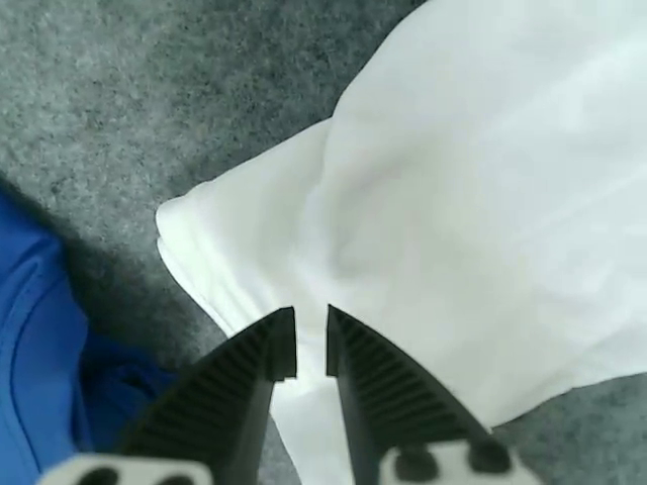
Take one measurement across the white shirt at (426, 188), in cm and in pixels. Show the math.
Physical span ≈ 14.9 cm
Endpoints: (375, 53), (514, 417)
Span in the image = sqrt((514 - 375)^2 + (417 - 53)^2) = 390 px
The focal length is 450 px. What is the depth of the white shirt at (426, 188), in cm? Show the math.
Distance from the camera = focal length * physical span / span in the image = 450 * 14.9 / 390 = 17.2 cm
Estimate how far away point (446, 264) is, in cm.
16.7
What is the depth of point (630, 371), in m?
0.176
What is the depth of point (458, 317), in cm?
17.3
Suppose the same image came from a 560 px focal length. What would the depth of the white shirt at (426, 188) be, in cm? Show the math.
Distance from the camera = focal length * physical span / span in the image = 560 * 14.9 / 390 = 21.4 cm
